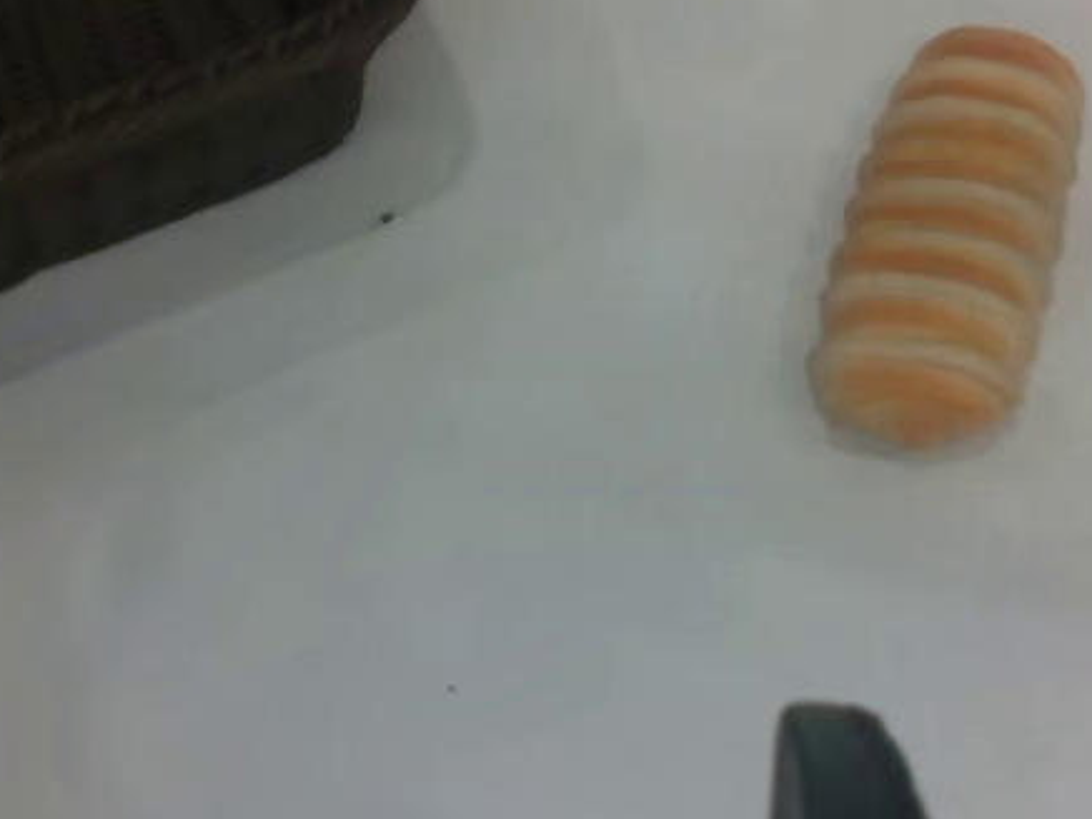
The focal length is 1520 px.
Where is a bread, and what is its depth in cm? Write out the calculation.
Position in the image: (947, 234)
Edges: (844, 213), (1056, 263)
Span in pixels = √((1056 - 844)² + (263 - 213)²) = 218 px
Real span ≈ 6.5 cm
Depth = focal length × real span / span in pixels = 1520 × 6.5 / 218 = 45.3 cm
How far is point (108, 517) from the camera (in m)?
0.49
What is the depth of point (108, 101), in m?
0.43
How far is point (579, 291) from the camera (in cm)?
50.7
